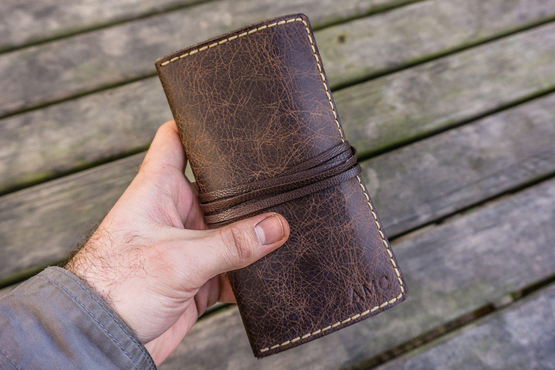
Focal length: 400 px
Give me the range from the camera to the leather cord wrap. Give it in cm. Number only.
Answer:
22
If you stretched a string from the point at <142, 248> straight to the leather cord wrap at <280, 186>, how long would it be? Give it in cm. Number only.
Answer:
8
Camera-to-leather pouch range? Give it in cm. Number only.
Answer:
22
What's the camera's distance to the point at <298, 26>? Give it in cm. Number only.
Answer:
22
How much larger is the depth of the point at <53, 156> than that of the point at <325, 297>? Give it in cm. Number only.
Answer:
9
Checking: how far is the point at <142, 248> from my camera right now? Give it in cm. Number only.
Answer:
21
